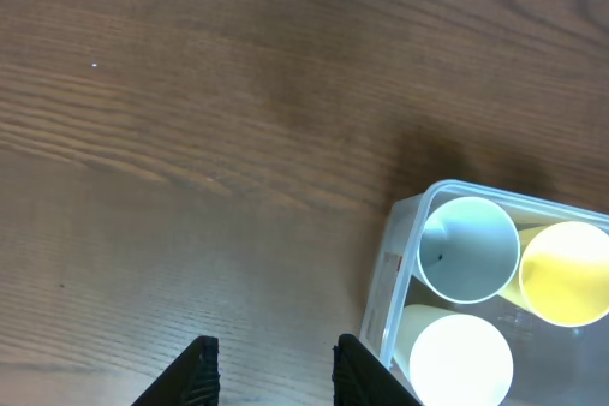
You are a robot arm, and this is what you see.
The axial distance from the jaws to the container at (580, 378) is 20 centimeters.
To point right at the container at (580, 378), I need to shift 31 centimeters right and 24 centimeters down.
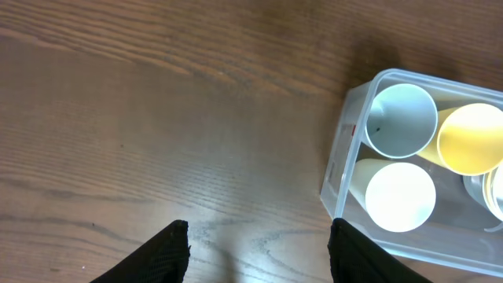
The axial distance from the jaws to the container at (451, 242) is 20 centimeters.
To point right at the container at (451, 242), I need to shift 29 centimeters right and 23 centimeters down.
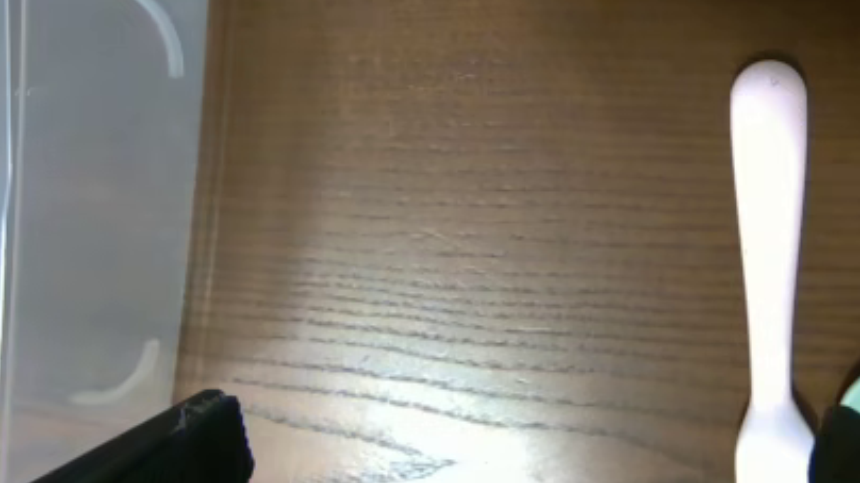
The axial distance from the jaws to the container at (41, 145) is 12 centimeters.
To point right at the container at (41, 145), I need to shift 14 centimeters left and 0 centimeters up.
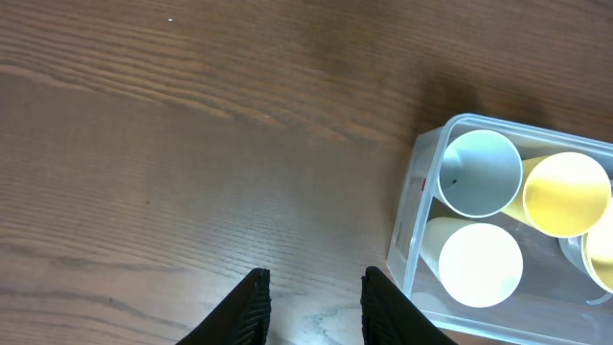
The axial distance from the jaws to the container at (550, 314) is 19 centimeters.
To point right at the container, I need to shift 30 centimeters right and 25 centimeters down.
